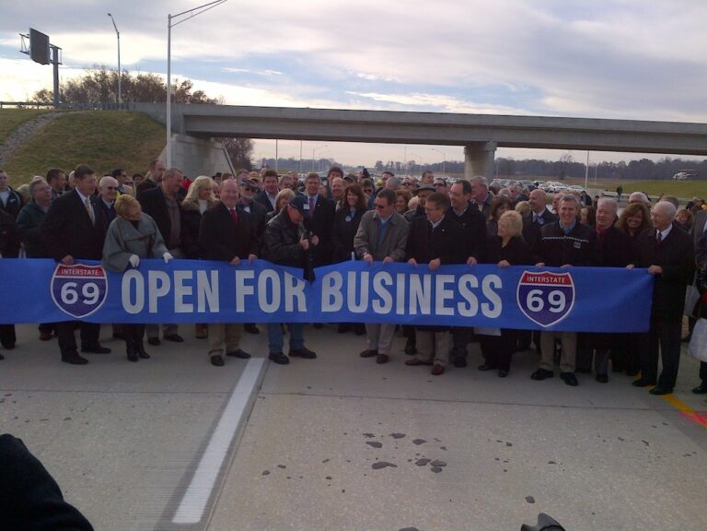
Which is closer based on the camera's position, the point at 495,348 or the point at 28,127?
the point at 495,348

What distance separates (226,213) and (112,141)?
4290cm

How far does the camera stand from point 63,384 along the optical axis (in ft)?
18.9

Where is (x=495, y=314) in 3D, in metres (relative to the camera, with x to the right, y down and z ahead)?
(1.64, 0.57, 6.55)

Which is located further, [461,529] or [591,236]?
[591,236]

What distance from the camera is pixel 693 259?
5.92 m

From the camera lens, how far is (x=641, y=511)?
12.2ft

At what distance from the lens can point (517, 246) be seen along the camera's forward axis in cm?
657

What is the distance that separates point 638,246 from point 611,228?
0.40 metres

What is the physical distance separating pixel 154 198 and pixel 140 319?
5.51 ft

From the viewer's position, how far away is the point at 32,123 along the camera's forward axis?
46.8 m

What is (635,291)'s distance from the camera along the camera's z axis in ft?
20.9

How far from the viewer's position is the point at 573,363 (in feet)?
20.9

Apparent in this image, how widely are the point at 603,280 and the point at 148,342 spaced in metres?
5.64

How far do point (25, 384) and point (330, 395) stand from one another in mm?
3092

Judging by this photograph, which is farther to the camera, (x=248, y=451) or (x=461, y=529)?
(x=248, y=451)

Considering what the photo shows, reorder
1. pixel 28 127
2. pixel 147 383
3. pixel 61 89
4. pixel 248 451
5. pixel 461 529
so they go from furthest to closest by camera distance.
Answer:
1. pixel 61 89
2. pixel 28 127
3. pixel 147 383
4. pixel 248 451
5. pixel 461 529

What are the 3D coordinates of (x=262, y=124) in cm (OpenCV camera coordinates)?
(-767, -1187, 4819)

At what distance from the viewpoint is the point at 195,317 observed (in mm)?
6754

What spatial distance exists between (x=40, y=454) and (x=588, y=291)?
5576 mm

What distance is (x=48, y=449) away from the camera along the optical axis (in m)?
4.37

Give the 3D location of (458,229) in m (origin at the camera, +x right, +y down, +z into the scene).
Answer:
(1.21, -0.42, 6.53)

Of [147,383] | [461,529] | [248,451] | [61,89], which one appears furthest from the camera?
[61,89]
